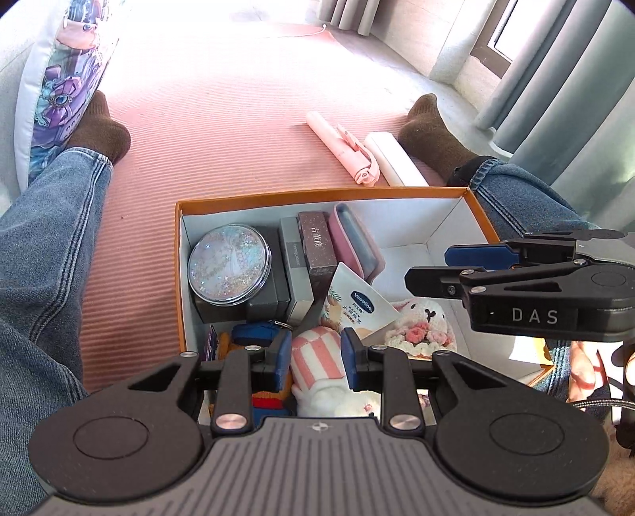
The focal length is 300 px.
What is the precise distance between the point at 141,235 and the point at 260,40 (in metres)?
0.669

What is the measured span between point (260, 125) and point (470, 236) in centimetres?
34.4

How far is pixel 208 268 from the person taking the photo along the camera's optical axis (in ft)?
0.712

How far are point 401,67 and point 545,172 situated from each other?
1.742ft

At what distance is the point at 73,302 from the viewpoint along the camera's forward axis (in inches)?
6.74

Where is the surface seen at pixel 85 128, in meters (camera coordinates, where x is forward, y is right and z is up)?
(0.285, -0.333, 0.194)

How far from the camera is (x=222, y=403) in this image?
0.223 feet

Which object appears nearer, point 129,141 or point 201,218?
point 201,218

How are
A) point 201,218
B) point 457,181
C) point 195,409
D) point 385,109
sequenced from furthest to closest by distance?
point 385,109 > point 457,181 > point 201,218 > point 195,409

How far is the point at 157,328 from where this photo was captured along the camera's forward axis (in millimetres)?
253

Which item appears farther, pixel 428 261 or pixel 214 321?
pixel 428 261

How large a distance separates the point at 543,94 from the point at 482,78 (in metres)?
0.298

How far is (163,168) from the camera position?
1.125 ft

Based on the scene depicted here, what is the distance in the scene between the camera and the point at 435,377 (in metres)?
0.086

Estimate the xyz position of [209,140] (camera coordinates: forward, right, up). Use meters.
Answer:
(0.384, -0.162, 0.181)

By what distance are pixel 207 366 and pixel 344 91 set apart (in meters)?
0.605

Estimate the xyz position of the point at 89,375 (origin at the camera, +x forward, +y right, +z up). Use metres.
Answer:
(0.209, -0.227, -0.108)

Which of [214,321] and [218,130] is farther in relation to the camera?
[218,130]

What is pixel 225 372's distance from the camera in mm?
83

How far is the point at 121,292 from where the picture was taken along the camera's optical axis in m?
0.258

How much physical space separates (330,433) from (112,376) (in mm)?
266

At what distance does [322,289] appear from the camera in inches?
10.15

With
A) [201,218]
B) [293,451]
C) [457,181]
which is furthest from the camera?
[457,181]
